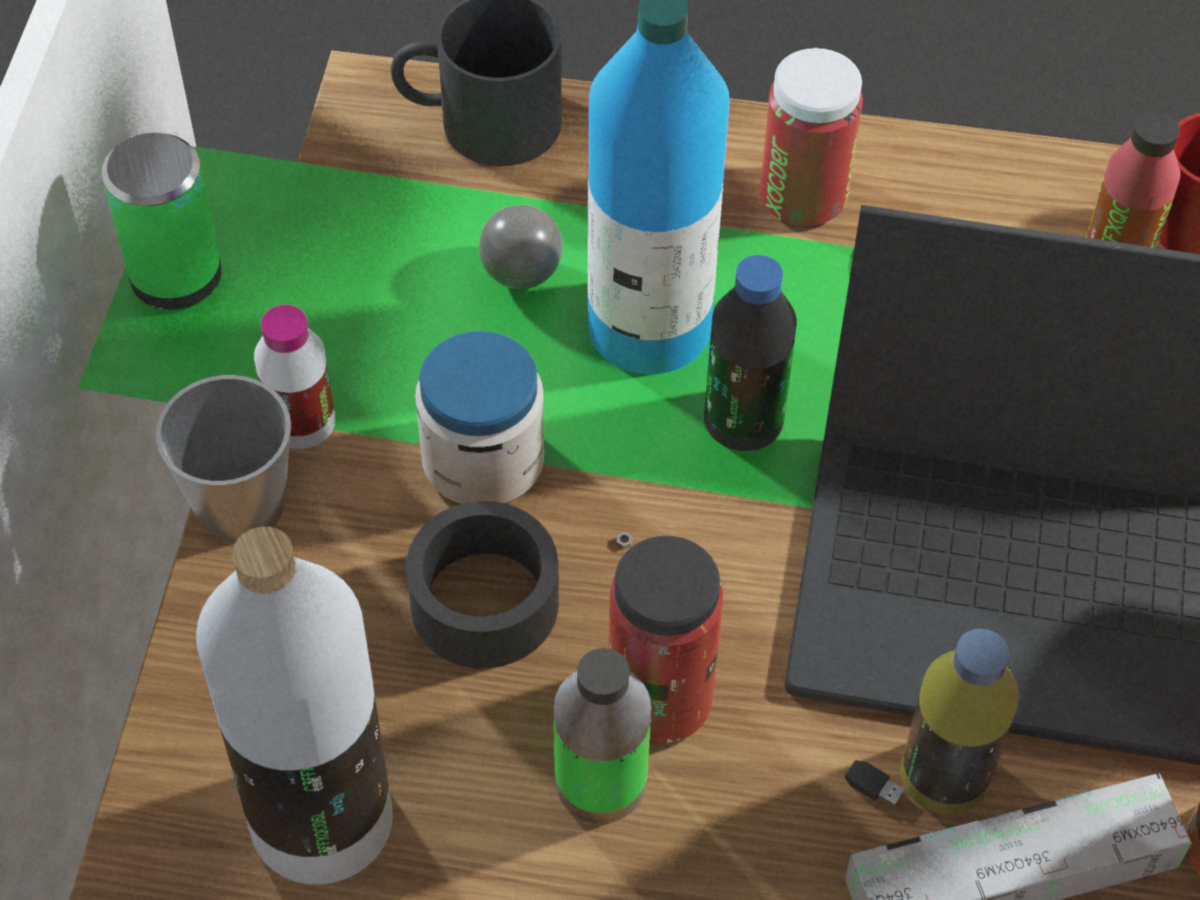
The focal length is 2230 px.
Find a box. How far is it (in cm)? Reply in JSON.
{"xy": [1033, 850], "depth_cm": 132.5}
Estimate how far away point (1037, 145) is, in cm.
169.2
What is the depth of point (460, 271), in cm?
161.8
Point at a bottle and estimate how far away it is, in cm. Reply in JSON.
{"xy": [601, 738], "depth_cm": 128.9}
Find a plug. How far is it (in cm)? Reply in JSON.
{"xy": [873, 782], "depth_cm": 138.2}
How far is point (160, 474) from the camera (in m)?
1.906
